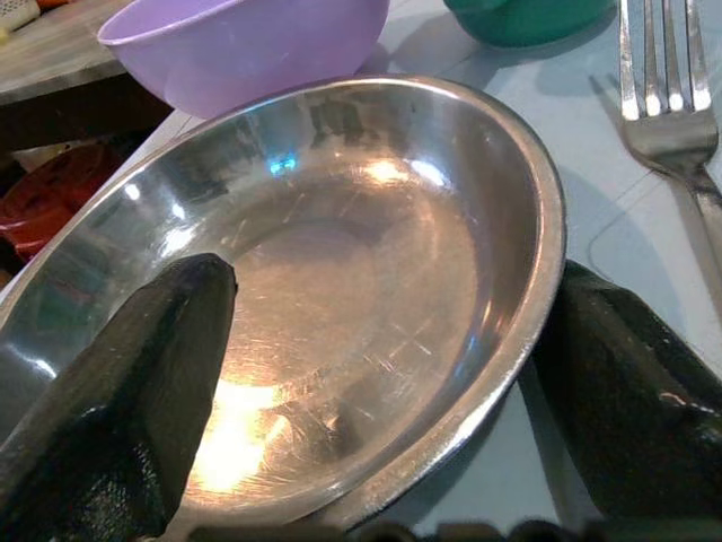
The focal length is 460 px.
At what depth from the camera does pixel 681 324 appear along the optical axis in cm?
9.5

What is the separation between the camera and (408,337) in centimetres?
12.2

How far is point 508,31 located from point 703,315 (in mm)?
135

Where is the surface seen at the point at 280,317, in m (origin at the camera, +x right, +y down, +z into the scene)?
(-0.025, 0.017, 0.144)

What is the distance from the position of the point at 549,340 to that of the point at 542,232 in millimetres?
21

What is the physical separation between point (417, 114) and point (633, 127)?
64mm

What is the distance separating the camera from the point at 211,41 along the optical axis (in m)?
0.170

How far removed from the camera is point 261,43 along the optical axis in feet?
0.567

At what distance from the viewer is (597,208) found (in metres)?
0.125

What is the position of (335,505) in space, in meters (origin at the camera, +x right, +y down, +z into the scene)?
(-0.004, 0.037, 0.070)

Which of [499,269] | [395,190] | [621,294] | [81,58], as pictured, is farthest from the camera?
[81,58]

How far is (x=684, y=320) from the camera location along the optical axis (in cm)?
9.6

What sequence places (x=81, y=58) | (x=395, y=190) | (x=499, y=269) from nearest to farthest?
(x=499, y=269) → (x=395, y=190) → (x=81, y=58)

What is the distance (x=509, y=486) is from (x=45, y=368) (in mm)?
149

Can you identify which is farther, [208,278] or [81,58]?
[81,58]

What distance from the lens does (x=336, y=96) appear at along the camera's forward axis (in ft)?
0.546

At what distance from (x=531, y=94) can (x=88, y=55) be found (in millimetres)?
595

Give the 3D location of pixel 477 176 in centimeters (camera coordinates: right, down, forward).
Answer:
(3.4, -2.5, 13.3)

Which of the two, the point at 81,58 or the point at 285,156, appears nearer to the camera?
the point at 285,156

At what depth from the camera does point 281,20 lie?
0.551 ft

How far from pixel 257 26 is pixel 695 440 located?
0.174 m

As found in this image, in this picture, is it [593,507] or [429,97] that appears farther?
[429,97]

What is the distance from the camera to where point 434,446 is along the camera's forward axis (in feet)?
0.231
